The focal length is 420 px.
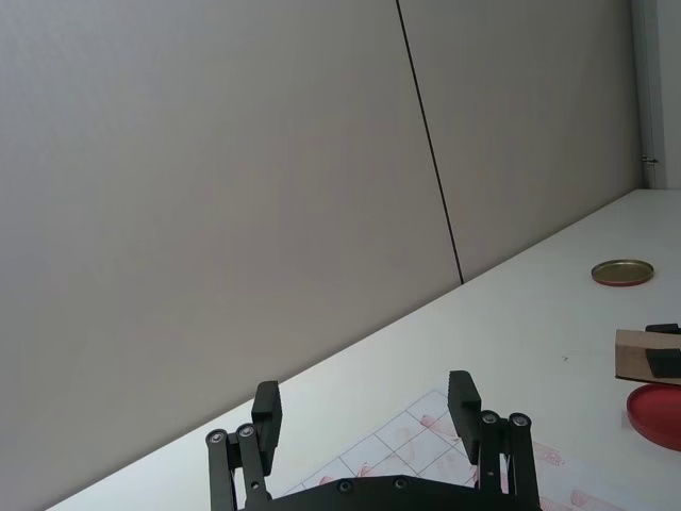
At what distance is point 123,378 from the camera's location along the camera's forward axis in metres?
0.404

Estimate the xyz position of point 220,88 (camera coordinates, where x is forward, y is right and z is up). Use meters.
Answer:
(0.415, -0.121, 0.159)

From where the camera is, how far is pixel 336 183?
48.6 centimetres

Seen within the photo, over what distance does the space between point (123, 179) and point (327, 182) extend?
0.682 ft

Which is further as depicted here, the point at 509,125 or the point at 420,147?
the point at 509,125

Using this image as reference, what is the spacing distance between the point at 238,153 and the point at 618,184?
67.4cm

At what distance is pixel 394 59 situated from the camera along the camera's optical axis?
19.76 inches

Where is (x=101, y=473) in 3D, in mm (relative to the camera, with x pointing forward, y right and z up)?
(403, -234, -218)

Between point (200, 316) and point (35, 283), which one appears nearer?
point (35, 283)

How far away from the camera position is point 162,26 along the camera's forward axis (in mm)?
384

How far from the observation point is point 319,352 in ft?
1.650

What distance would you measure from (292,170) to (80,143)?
19.9cm

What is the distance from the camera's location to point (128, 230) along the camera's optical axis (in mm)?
391

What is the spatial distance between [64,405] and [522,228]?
0.619 meters

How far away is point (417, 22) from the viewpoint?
1.672 feet

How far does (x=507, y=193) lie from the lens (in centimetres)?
61.5

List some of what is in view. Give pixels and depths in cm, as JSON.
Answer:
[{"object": "gold round lid", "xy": [623, 273], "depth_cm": 50.4}]

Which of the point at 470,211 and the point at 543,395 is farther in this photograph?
the point at 470,211
